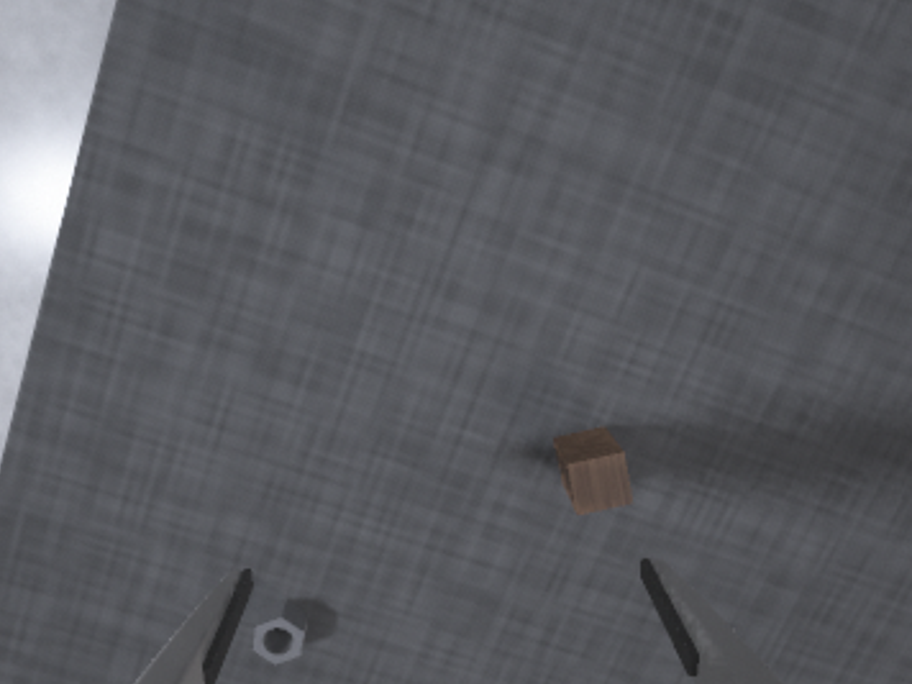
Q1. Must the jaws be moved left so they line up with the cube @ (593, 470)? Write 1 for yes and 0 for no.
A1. 0

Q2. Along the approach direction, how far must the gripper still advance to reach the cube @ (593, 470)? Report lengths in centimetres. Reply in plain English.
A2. The along-axis distance from the fingertips to the cube @ (593, 470) works out to 4.0 cm.

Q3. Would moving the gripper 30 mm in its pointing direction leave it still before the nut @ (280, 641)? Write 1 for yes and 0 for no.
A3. 1

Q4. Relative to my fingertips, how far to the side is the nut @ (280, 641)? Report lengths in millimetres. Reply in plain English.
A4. Measured left/right from the fingertips, the nut @ (280, 641) sits 55 mm to the left.

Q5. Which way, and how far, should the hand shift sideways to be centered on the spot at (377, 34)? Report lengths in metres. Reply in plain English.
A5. The lateral offset of the spot at (377, 34) from the gripper fingertips is 0.019 m to the left.

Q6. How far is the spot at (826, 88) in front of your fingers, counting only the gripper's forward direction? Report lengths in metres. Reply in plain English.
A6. The fingertips would draw level with the spot at (826, 88) after a forward move of 0.064 m.

